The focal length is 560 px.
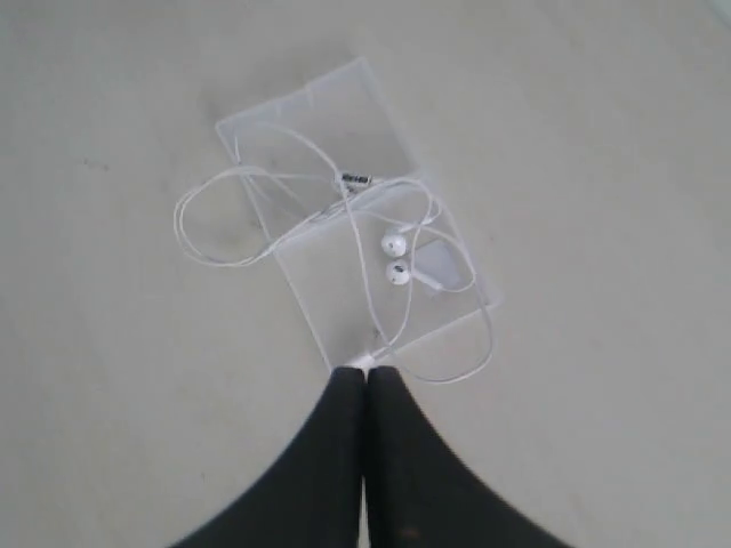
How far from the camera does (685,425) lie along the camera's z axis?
0.321 metres

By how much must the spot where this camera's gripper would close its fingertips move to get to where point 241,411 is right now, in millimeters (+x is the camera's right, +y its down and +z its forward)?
(-73, 60, 212)

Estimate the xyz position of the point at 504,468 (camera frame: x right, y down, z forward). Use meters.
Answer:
(0.079, 0.122, 0.317)

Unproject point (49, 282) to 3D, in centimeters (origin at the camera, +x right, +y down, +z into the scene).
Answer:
(-19.9, 1.9, 36.0)

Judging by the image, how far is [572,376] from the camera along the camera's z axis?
0.331 metres

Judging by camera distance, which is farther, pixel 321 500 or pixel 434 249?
pixel 434 249

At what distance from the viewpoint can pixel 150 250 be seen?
14.34 inches

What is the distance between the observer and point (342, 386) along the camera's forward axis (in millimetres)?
105

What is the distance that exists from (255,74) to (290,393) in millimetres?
222

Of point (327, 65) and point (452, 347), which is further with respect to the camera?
point (327, 65)

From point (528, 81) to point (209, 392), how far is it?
29.2 cm

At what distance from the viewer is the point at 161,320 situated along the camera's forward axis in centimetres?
35.0

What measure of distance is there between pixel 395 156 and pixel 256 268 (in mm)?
118

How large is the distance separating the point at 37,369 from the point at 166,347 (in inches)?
3.08

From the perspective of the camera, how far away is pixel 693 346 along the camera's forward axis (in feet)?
1.094

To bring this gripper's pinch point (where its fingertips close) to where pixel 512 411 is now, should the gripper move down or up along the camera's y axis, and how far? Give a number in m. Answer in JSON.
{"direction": "down", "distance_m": 0.059}

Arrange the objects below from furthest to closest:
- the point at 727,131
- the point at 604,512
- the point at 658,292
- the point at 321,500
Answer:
1. the point at 727,131
2. the point at 658,292
3. the point at 604,512
4. the point at 321,500

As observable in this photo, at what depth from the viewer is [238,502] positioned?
0.231ft

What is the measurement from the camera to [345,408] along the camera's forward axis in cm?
9.6

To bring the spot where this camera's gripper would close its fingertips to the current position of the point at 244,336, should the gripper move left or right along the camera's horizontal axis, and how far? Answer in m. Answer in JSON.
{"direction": "left", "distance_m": 0.074}

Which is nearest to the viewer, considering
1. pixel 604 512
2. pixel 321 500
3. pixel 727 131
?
pixel 321 500

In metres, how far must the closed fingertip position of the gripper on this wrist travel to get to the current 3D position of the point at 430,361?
0.222

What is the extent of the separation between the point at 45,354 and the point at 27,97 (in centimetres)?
18.6

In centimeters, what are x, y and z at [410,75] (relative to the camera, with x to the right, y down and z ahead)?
(3.3, -12.3, 39.5)

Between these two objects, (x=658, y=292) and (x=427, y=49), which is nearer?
(x=658, y=292)

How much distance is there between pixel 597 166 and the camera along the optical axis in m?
0.370

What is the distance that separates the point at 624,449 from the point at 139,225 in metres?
0.323
